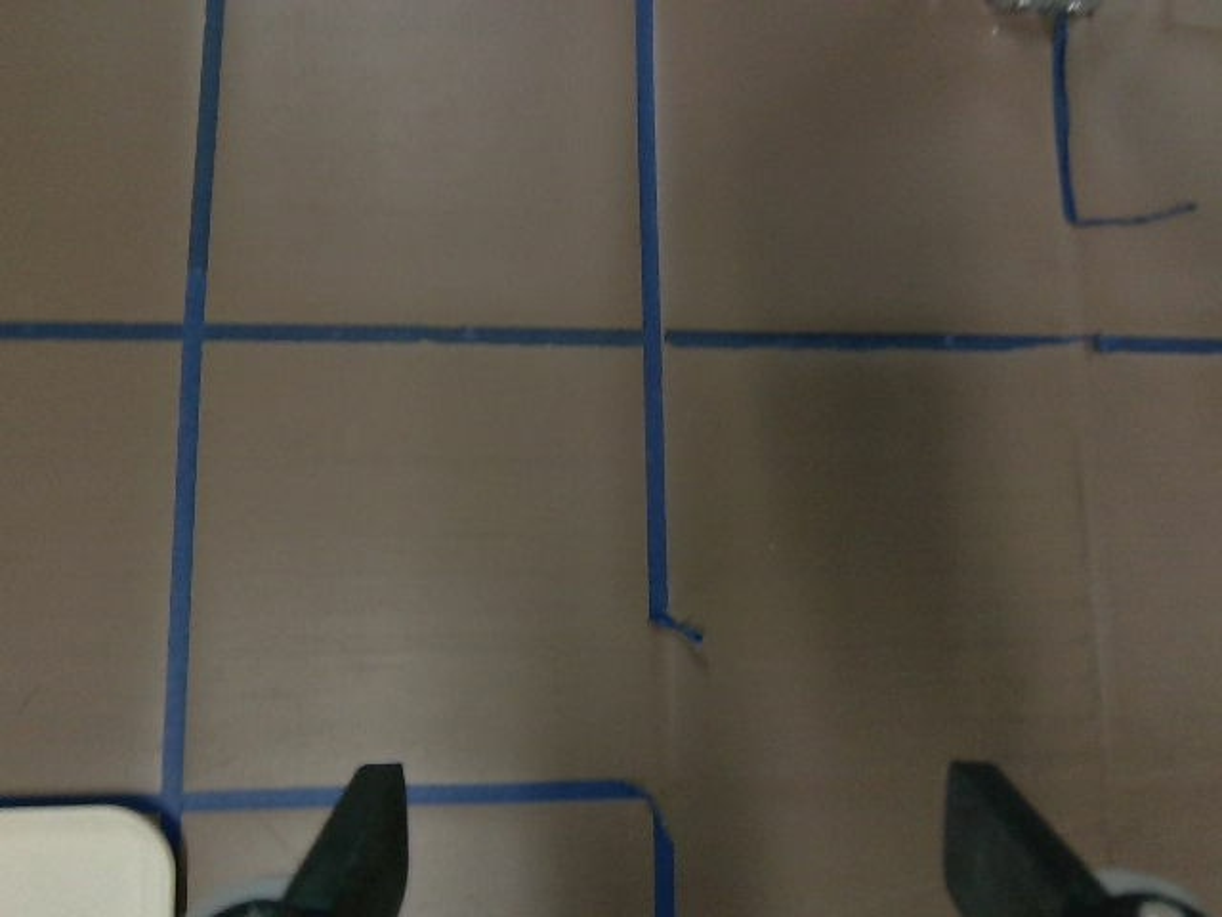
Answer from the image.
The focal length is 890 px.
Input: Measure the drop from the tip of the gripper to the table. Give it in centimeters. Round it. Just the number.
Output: 30
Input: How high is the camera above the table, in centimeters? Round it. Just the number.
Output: 46
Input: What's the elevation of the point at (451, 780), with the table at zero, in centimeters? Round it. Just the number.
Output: 0
